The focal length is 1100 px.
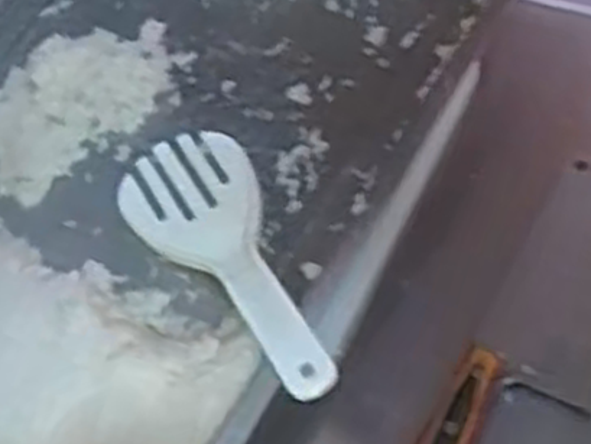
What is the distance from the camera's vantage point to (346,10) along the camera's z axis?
808 millimetres

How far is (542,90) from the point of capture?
78.4 cm

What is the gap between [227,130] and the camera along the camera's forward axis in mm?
767

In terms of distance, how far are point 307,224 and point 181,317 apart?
101 millimetres

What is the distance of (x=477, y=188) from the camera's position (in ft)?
2.415

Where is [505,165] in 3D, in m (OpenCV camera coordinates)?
(0.145, -0.039, 0.743)

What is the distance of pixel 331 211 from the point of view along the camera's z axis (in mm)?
724

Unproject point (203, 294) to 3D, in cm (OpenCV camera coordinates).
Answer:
(-5.6, 4.4, 70.3)

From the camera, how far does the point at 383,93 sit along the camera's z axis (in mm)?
757

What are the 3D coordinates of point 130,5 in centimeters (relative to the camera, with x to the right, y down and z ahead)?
(-12.4, -16.7, 85.5)

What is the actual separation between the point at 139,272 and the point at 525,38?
332 mm

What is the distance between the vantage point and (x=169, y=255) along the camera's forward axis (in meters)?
0.719

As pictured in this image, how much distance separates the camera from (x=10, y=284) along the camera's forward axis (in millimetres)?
690

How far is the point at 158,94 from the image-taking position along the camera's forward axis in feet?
2.617
